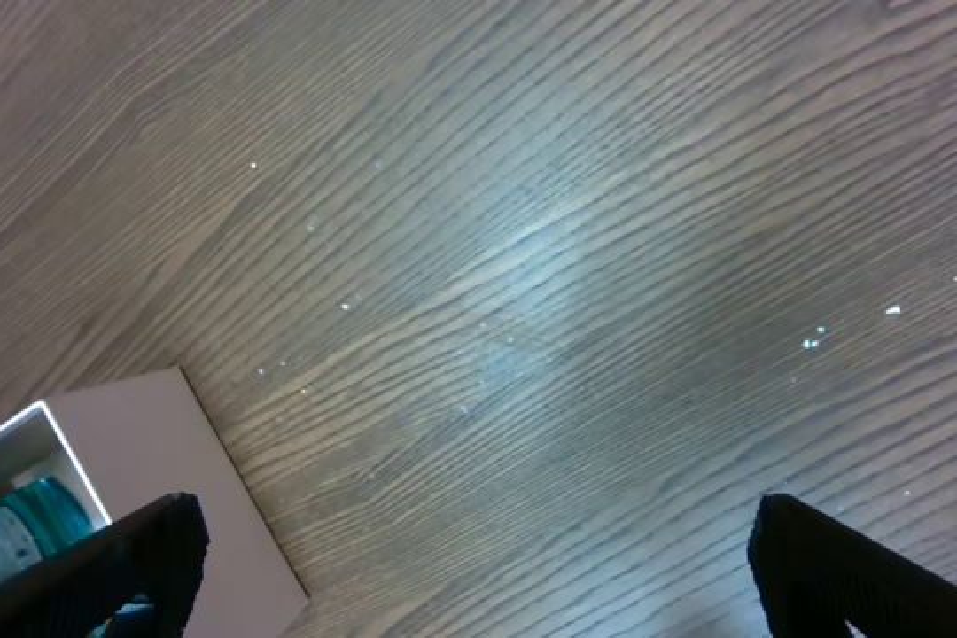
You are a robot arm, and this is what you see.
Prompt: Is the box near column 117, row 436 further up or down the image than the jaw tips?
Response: up

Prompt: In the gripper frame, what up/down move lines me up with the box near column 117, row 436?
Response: down 5.0 inches

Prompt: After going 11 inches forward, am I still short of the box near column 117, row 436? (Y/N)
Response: N

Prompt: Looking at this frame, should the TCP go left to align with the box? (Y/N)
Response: Y

